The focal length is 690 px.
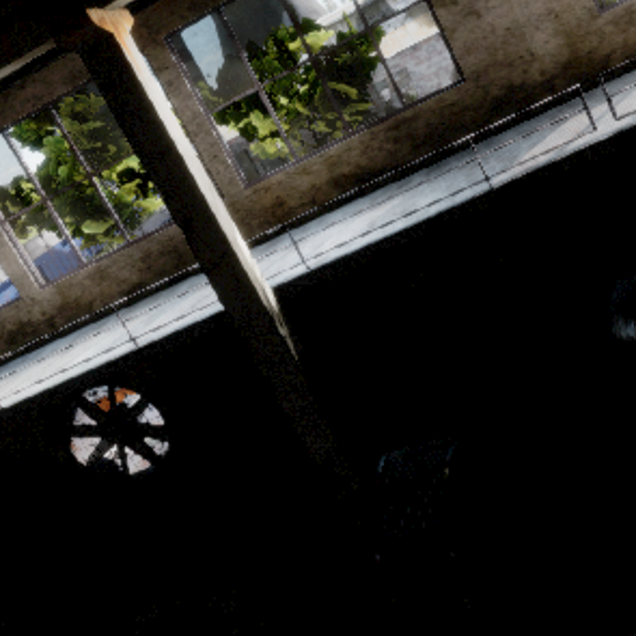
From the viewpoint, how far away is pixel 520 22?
9.35 meters

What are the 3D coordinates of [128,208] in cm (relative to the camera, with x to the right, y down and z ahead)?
(-801, -483, 2850)

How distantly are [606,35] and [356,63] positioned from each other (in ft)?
49.5

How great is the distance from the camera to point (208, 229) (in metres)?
7.81

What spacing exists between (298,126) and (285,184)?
14199 mm

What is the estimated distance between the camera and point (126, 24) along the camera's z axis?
291 inches

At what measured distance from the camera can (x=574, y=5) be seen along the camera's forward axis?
9.21 m

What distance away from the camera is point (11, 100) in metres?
10.4

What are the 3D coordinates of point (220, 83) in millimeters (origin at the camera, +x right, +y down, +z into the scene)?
(-3558, -8766, 24283)

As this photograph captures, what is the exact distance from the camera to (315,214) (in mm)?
10785

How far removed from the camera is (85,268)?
1159 cm

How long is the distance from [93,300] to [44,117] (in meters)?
19.7

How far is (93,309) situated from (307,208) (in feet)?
13.6

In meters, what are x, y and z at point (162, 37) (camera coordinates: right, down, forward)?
(-2.34, -4.29, 9.87)

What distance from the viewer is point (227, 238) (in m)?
7.83

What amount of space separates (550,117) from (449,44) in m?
1.78

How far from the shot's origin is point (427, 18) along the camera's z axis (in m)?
32.8
